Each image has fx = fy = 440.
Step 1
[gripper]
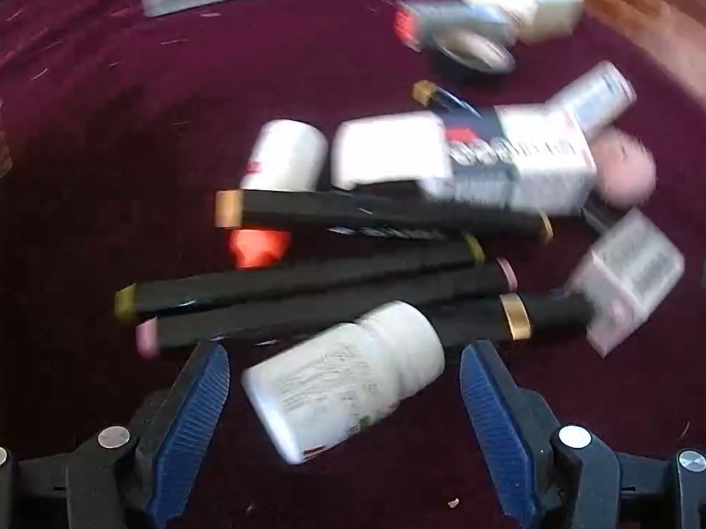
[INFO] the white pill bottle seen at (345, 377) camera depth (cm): 12
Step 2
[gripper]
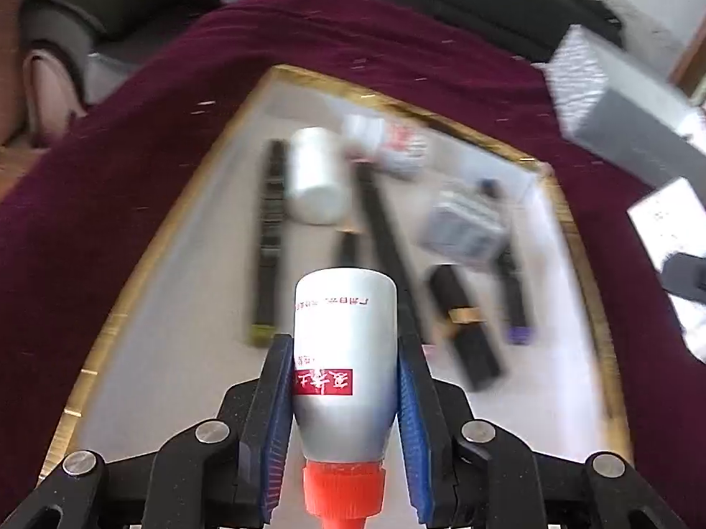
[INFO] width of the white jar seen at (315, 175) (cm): 3
